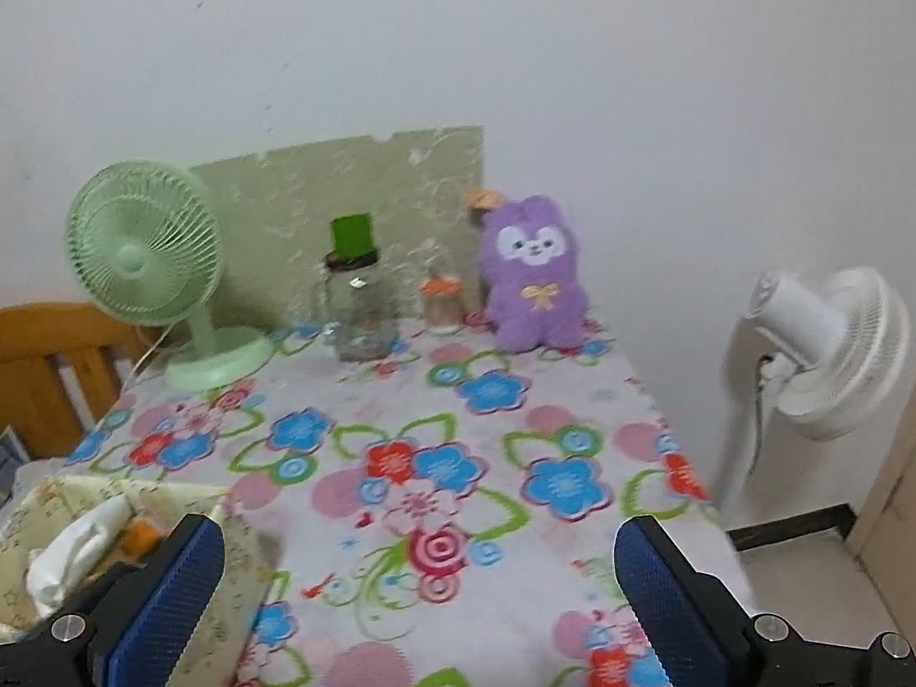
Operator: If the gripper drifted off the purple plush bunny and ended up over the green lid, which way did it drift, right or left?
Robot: left
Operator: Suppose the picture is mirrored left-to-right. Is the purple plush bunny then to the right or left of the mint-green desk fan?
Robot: left
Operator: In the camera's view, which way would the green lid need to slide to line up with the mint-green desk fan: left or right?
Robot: left
